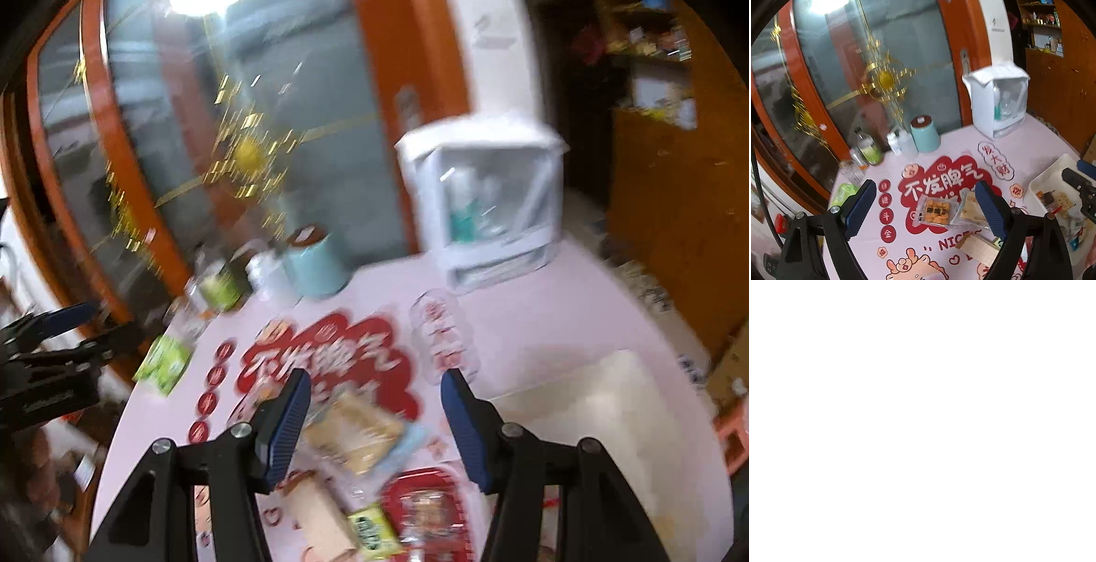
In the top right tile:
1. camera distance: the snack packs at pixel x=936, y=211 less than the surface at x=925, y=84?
yes
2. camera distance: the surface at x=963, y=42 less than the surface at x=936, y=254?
no
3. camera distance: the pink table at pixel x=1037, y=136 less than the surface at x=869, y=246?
no
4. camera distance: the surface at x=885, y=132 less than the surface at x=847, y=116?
no
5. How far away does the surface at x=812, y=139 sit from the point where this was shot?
60.5 cm
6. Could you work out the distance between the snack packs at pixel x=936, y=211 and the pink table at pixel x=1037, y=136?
59.2 cm
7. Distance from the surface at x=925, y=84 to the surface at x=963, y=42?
26.2 cm
